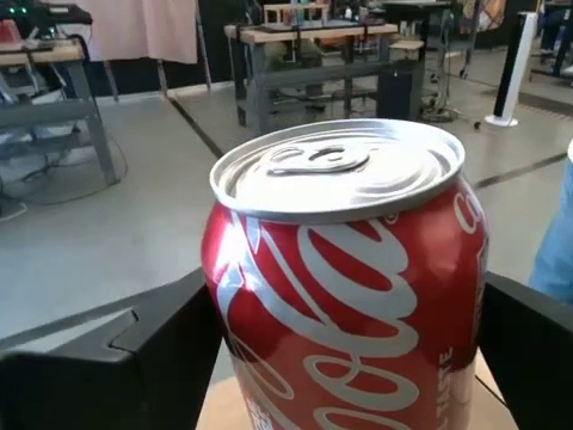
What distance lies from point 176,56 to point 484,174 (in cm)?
331.7

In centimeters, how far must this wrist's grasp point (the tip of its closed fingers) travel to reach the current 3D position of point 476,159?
301.0

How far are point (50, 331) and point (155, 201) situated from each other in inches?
39.56

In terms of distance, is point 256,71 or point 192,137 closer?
point 256,71

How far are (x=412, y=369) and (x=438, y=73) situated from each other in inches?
166.22

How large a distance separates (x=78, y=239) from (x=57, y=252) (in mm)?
116

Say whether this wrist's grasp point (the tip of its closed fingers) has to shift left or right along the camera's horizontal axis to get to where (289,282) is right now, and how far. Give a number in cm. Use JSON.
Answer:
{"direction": "left", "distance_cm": 1.9}

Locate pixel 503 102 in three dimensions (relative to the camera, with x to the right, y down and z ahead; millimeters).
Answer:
(1928, -1005, 3264)

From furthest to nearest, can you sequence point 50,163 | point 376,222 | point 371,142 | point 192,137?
1. point 192,137
2. point 50,163
3. point 371,142
4. point 376,222

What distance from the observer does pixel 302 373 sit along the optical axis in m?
0.07

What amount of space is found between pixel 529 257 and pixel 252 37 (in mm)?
2263

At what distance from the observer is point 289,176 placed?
80 mm

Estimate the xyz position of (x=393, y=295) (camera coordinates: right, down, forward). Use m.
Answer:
(0.019, 0.014, 0.067)

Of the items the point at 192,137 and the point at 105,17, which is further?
the point at 105,17

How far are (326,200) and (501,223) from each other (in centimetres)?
229.1

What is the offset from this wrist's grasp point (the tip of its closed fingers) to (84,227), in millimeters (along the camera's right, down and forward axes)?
(-1115, 49, 2086)

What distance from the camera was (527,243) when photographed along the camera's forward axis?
73.81 inches

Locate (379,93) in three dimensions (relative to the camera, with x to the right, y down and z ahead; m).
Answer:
(0.737, -0.961, 3.004)

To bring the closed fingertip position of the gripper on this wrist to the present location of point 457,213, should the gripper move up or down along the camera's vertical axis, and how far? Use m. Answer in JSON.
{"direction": "up", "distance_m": 0.019}

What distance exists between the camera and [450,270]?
0.07m

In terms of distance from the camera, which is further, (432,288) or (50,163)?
(50,163)

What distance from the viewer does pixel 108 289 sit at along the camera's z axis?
1.75m

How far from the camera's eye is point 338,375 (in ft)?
0.24

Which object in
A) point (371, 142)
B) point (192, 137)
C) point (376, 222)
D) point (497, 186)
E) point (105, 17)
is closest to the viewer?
point (376, 222)

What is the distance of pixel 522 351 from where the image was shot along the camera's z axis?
77 millimetres

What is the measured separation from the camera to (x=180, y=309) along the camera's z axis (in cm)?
7.8

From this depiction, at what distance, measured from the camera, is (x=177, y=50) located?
4.16m
